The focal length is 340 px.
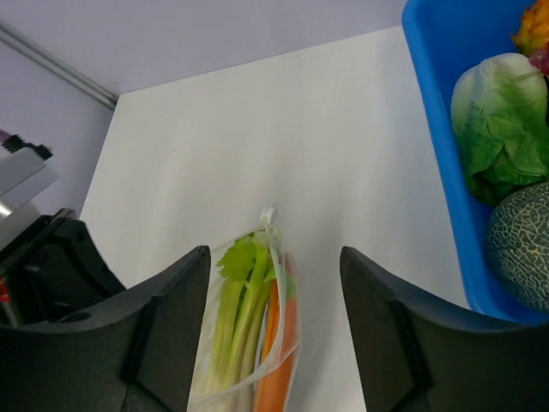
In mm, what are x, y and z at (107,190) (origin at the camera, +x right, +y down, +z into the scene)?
(-397, -46, 778)

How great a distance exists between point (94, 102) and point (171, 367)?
37.89 inches

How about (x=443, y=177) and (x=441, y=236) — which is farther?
(x=441, y=236)

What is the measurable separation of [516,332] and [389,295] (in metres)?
0.048

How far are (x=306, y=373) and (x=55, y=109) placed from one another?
2.660 feet

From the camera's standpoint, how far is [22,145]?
0.612 feet

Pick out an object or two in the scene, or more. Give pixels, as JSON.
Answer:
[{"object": "long orange root", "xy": [274, 388]}]

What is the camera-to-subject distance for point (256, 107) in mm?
628

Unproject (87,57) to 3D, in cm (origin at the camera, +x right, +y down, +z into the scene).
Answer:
(-43.3, -34.8, 75.7)

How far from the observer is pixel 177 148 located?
70.2 centimetres

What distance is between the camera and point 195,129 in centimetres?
69.4

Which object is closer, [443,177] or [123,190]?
[443,177]

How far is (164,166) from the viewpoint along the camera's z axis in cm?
70.5

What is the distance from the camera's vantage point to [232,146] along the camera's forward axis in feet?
2.058

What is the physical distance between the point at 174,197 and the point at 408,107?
0.448 meters

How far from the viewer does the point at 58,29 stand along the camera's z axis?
68.2 centimetres

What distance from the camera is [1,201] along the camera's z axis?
0.161m

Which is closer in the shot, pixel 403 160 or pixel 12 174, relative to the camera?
pixel 12 174
